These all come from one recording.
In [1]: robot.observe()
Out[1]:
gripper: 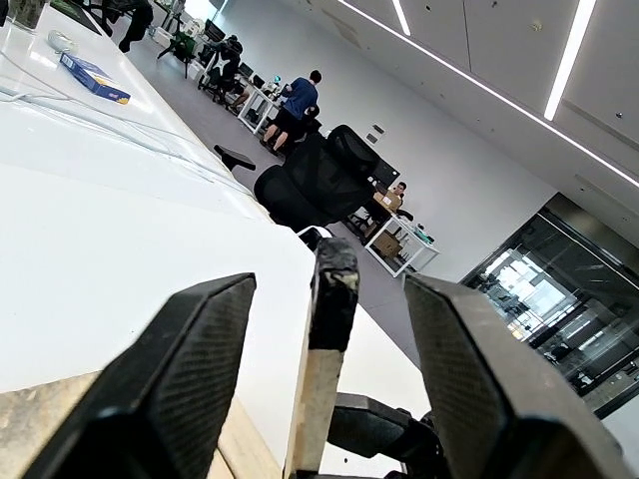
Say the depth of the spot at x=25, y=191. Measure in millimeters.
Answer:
293 mm
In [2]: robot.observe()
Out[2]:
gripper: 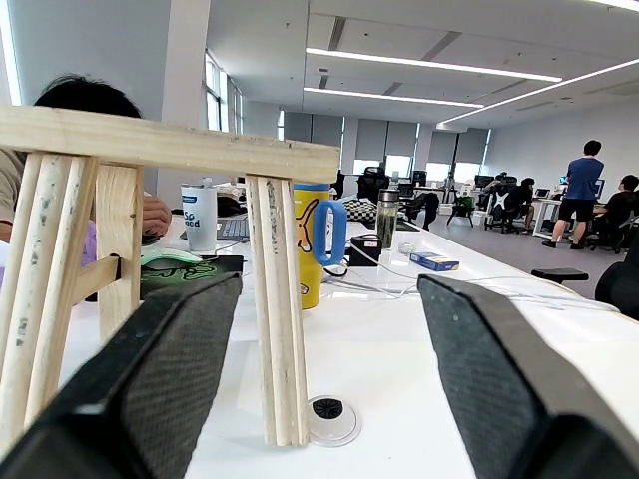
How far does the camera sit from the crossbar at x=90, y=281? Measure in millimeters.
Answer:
255 mm
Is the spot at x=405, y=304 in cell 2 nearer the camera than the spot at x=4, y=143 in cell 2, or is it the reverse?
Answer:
The spot at x=4, y=143 in cell 2
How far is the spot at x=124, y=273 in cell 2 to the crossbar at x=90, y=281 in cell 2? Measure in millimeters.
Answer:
54 mm
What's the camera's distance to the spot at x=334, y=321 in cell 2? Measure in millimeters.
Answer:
469 mm
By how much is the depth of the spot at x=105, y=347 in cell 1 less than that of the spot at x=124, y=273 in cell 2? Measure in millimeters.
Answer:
78 mm
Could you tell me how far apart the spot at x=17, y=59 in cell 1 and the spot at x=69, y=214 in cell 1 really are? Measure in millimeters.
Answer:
418 mm
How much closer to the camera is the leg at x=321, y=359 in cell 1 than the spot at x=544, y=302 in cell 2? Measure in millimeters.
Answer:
501 mm
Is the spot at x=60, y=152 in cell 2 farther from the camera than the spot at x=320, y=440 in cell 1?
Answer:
Yep
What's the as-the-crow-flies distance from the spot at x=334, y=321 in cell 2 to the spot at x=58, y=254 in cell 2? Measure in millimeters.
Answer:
346 mm
